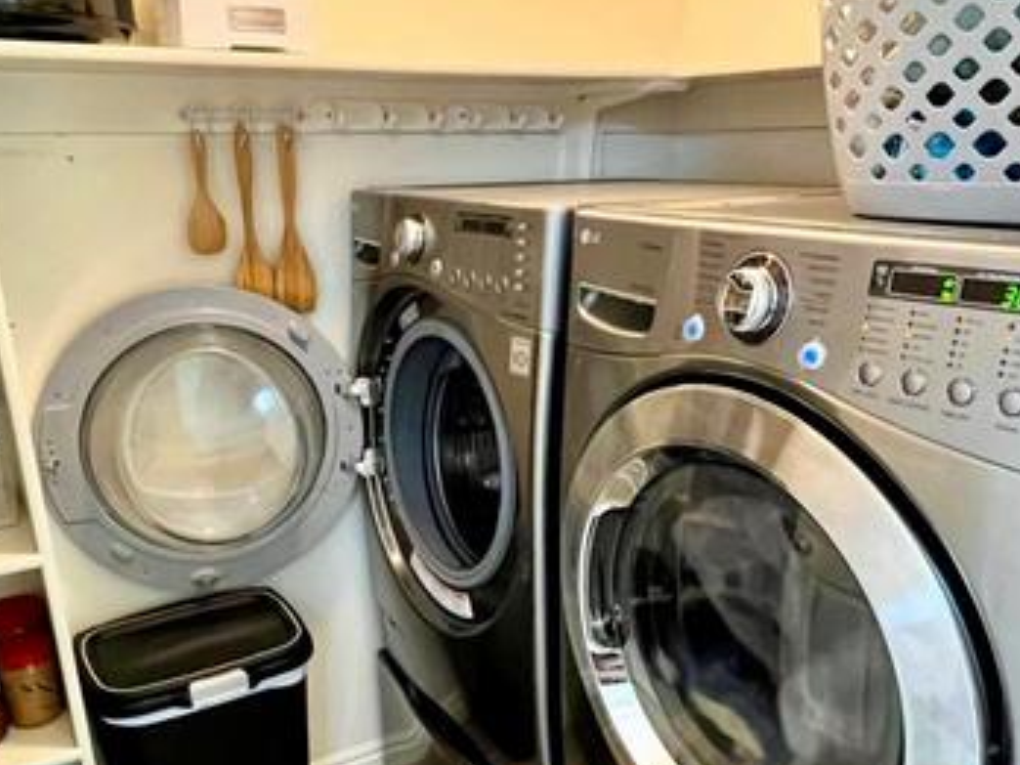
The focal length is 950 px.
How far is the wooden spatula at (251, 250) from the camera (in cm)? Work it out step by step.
Endpoints: (247, 124), (251, 293)
Real size: about 30.5 cm
Size in pixels = sqrt((251 - 247)^2 + (293 - 124)^2) = 169 px
Distance = focal length * real size / size in pixels = 950 * 30.5 / 169 = 171.4 cm
